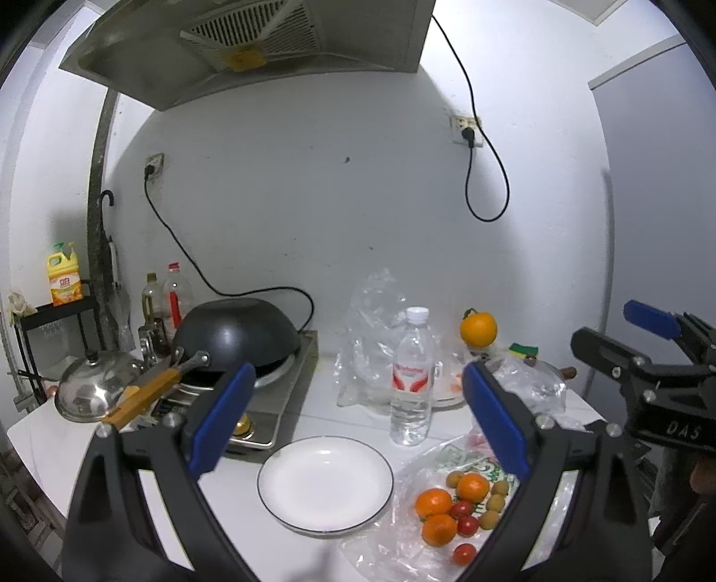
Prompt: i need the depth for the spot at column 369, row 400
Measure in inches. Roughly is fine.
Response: The spot at column 369, row 400 sits 20in from the camera.

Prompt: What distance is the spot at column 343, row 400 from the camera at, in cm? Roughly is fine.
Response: The spot at column 343, row 400 sits 52cm from the camera.

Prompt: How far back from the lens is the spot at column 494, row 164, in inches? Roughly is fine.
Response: Relative to the camera, the spot at column 494, row 164 sits at a depth of 25in.

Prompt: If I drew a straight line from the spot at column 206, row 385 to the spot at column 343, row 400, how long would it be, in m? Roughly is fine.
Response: As the crow flies, the spot at column 206, row 385 to the spot at column 343, row 400 is 0.27m.

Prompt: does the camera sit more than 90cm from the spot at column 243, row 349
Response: nope

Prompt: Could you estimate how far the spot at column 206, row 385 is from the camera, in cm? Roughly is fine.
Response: From the viewpoint of this photo, the spot at column 206, row 385 is 40cm away.

